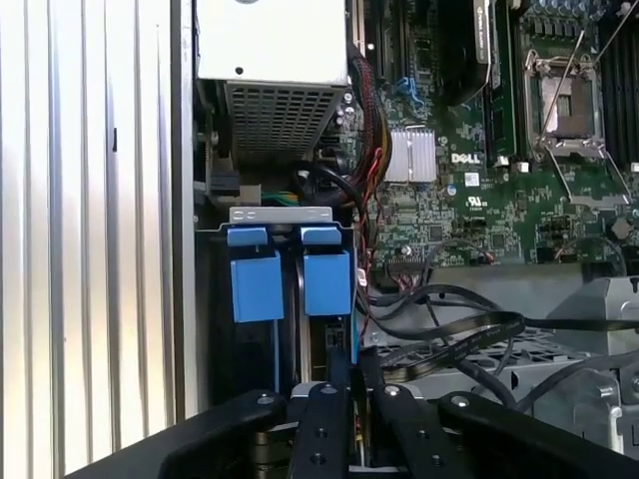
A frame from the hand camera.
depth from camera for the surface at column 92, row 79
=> Depth: 30.1 centimetres.
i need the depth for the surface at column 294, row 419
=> The surface at column 294, row 419 sits about 10.3 centimetres away.
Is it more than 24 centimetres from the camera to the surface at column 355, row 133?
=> yes
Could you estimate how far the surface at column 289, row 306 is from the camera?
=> Somewhere near 17.7 centimetres.
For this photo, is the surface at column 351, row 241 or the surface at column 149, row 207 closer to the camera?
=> Looks like the surface at column 351, row 241.
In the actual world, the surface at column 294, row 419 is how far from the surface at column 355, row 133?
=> Around 25.2 centimetres, point to point.
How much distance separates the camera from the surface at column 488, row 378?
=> Approximately 23.5 centimetres.
